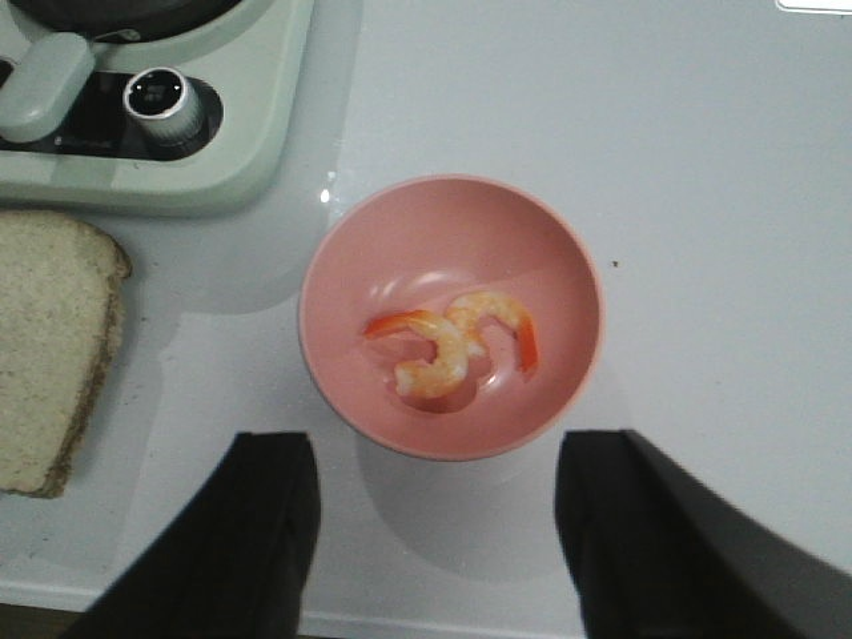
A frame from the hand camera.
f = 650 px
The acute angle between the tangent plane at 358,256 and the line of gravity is 22 degrees.
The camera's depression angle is 69 degrees.
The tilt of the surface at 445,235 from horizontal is 60 degrees.
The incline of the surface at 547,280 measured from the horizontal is 56 degrees.
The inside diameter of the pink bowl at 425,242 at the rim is 129 millimetres.
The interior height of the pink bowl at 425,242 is 50 millimetres.
